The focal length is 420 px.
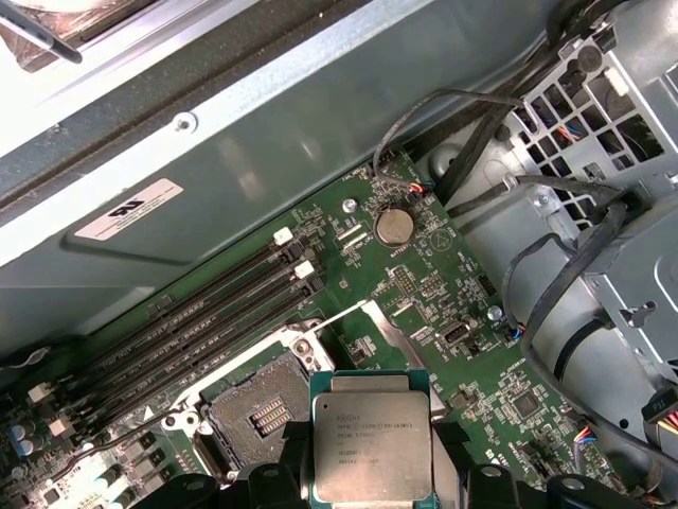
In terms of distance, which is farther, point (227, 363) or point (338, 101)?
point (227, 363)

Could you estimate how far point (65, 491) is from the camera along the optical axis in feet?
0.73

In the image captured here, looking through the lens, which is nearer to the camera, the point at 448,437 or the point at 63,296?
the point at 448,437

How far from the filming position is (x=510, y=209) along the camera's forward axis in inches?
9.90

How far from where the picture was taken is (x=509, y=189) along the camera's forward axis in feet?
0.82

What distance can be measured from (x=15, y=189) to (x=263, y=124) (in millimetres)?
62

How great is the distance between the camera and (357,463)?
14.5 centimetres

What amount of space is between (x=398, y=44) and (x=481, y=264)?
0.16m

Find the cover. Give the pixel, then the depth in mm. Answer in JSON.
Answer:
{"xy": [394, 341], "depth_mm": 231}

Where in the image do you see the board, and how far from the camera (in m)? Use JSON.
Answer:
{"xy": [424, 276], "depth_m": 0.234}

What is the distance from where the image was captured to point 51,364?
22.7 centimetres

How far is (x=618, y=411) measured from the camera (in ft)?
0.79

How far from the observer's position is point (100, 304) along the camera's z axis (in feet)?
0.66

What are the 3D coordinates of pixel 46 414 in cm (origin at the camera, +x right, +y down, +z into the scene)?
(-14.9, 7.8, 21.0)

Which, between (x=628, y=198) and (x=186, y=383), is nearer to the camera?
(x=628, y=198)

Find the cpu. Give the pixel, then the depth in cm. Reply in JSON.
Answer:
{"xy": [371, 439], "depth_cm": 14.6}

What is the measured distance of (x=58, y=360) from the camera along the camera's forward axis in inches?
8.93

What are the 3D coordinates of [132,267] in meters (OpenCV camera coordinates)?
(-0.085, 0.003, 0.173)

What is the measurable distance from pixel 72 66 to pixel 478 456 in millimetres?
332

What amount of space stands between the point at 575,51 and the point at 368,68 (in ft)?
0.35
